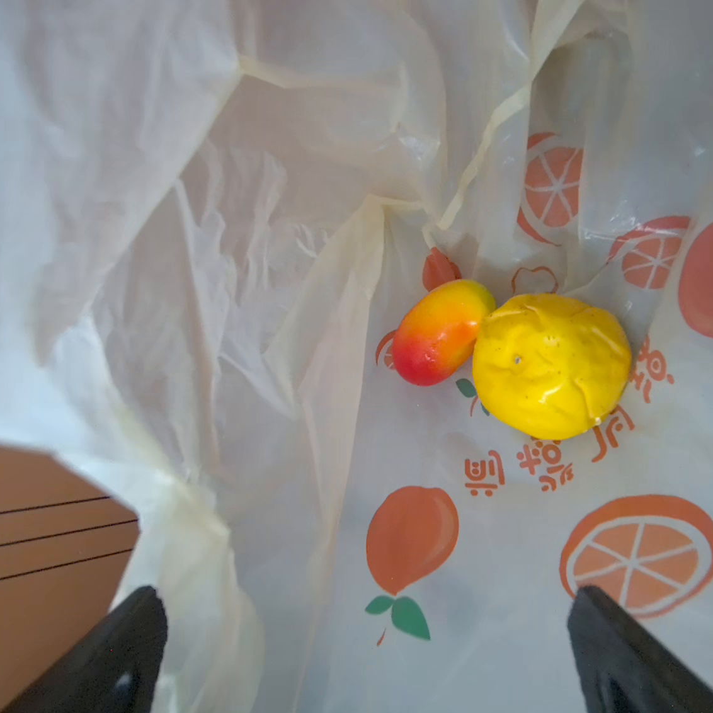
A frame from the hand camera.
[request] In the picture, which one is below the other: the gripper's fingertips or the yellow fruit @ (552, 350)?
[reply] The gripper's fingertips.
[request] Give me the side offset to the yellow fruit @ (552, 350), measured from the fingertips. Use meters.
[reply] 0.08 m right.
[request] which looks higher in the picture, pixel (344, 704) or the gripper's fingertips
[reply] The gripper's fingertips.
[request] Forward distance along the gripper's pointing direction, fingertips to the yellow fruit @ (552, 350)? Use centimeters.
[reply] Roughly 11 cm.
